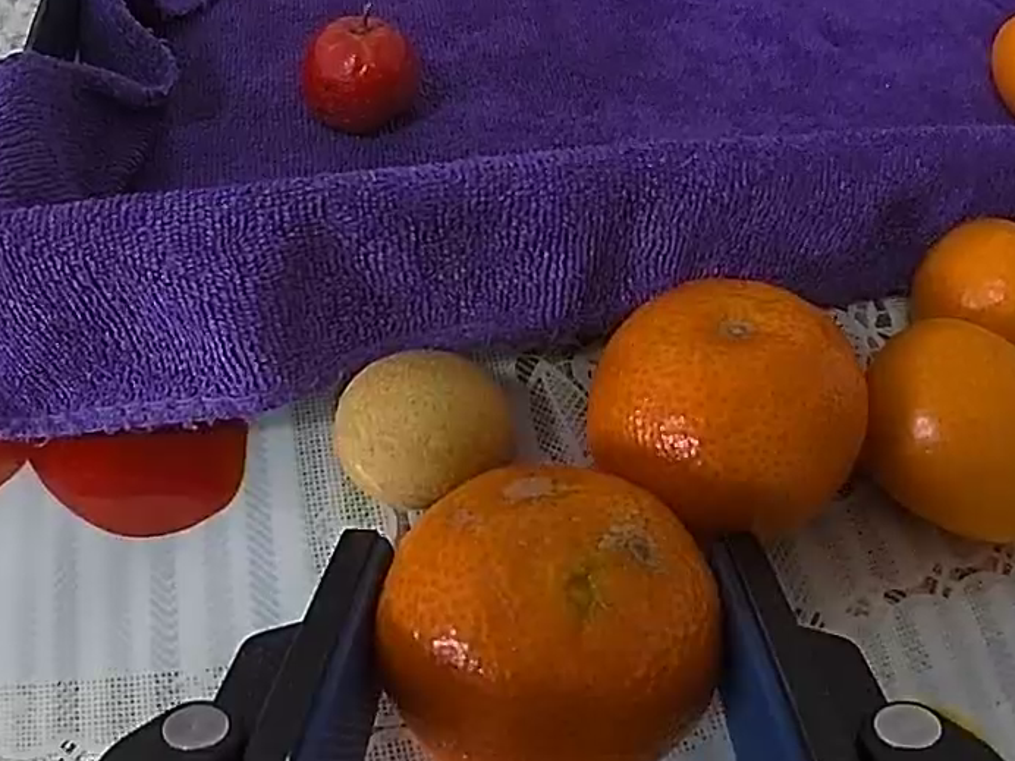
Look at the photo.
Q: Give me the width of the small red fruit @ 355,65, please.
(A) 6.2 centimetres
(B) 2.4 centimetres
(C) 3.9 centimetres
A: (B)
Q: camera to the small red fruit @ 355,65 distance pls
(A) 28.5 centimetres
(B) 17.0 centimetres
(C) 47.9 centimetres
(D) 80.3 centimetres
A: (B)
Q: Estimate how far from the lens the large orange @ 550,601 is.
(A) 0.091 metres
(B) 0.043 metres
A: (A)
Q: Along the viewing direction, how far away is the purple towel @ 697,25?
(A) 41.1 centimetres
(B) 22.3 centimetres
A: (B)
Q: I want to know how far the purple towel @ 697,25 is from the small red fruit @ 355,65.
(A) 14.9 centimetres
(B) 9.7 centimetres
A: (B)
